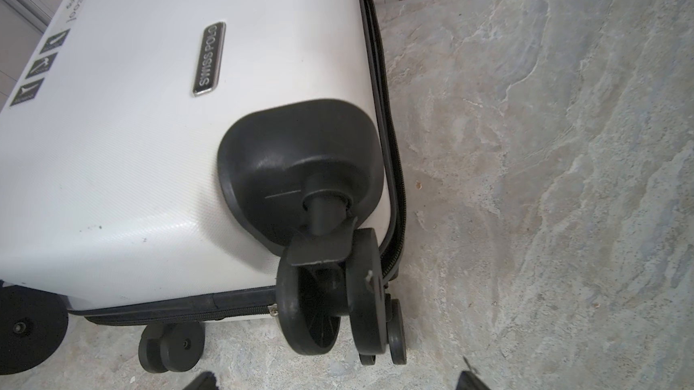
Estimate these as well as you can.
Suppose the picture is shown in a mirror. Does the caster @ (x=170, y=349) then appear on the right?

Yes.

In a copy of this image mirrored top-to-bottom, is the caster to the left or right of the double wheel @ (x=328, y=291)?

Left.

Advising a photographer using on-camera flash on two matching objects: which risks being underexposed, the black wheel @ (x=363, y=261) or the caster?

The caster.

